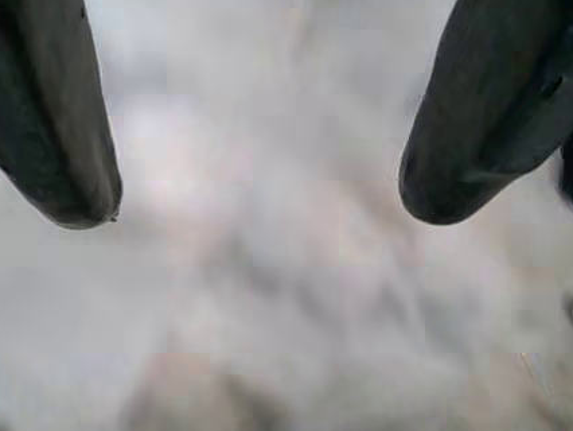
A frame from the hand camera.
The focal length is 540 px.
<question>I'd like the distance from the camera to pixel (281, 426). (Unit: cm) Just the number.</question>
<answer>85.9</answer>
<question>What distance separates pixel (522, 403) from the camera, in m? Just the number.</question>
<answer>0.935</answer>
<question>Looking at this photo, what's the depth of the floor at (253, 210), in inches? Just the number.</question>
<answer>29.7</answer>
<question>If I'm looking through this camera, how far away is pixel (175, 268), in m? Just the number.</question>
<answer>0.747</answer>
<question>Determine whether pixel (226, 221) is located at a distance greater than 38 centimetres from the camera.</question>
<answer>yes</answer>
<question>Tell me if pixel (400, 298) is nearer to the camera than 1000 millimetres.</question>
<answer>yes</answer>
